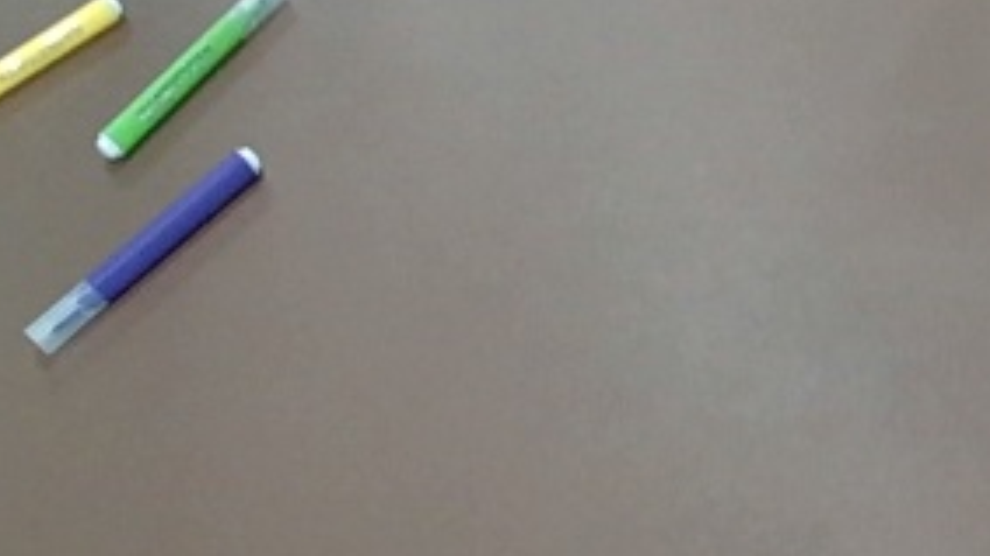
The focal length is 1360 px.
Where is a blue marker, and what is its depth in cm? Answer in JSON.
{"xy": [243, 166], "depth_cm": 63.6}
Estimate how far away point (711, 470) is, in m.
0.49
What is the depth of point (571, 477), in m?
0.50
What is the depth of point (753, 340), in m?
0.51
